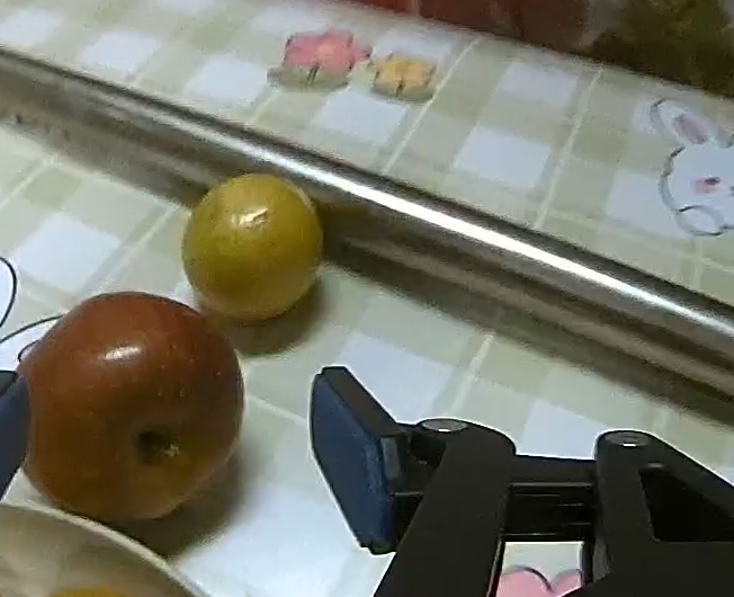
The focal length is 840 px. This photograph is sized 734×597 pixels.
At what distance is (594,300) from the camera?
27.1cm

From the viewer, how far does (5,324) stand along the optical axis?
287mm

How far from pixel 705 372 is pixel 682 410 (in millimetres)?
17

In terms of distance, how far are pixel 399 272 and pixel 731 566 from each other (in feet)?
0.793

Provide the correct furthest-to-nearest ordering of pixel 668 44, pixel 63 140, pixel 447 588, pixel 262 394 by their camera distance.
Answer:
pixel 668 44, pixel 63 140, pixel 262 394, pixel 447 588

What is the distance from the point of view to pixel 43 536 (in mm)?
213

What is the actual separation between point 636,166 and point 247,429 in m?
0.202

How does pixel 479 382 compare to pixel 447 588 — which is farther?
pixel 479 382

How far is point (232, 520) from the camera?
245 millimetres

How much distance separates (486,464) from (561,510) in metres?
0.011

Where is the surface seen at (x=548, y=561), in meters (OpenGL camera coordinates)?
(0.055, -0.077, -0.236)

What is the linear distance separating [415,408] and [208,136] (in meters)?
0.131

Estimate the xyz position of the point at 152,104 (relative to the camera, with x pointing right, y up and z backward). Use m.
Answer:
(-0.086, 0.079, -0.328)

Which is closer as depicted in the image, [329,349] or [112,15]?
[329,349]

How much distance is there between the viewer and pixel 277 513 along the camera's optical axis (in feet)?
0.811

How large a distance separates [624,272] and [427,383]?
75 mm

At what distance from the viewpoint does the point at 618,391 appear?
27.7 centimetres

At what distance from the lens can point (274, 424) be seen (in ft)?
0.879

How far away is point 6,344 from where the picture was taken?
281 mm

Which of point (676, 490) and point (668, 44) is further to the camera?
point (668, 44)

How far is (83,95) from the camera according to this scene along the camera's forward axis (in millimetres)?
335

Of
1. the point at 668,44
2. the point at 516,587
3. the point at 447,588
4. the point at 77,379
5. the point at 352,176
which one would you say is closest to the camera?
the point at 447,588

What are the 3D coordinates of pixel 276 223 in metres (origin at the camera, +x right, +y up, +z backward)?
(-0.029, 0.024, -0.271)
